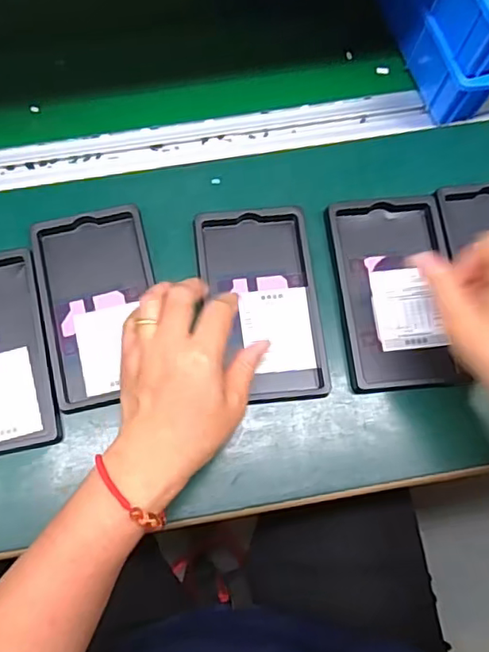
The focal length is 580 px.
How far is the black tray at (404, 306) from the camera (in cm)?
47.6
